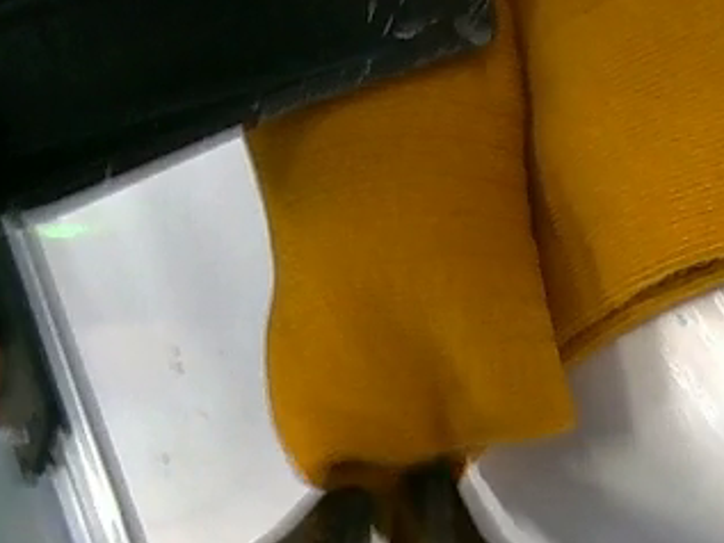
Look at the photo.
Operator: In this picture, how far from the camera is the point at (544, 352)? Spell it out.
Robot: Thirteen centimetres
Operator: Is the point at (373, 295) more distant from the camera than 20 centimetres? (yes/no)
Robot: No
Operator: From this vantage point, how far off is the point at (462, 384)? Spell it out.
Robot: Thirteen centimetres
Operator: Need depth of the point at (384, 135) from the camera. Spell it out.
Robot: Thirteen centimetres
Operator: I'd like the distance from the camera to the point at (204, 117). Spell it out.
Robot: Twelve centimetres
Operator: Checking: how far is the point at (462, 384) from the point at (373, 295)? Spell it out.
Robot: Two centimetres
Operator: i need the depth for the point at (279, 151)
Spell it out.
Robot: Fourteen centimetres
